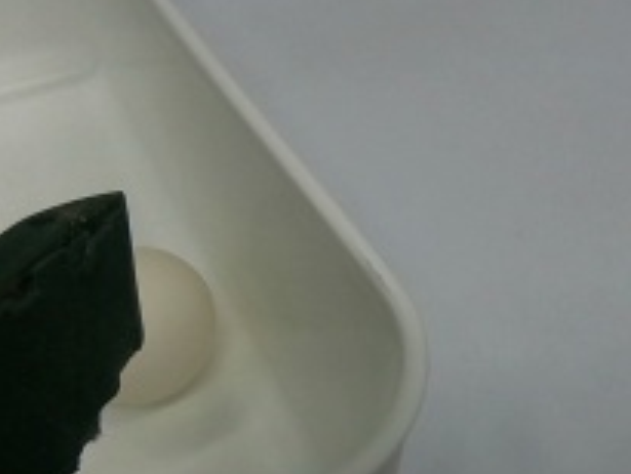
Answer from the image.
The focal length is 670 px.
How much more distant than the surface at <115, 220> is the surface at <583, 401>, in metres? Roughly is fine. Number only. -> 0.10
How much more distant than the ball at pixel <170, 327> is the surface at <475, 143>, in metres? Roughly is fine. Number only. -> 0.08
How much more distant than the surface at <355, 309> is the surface at <35, 90>, in metres? Roughly is fine. Number only. -> 0.19
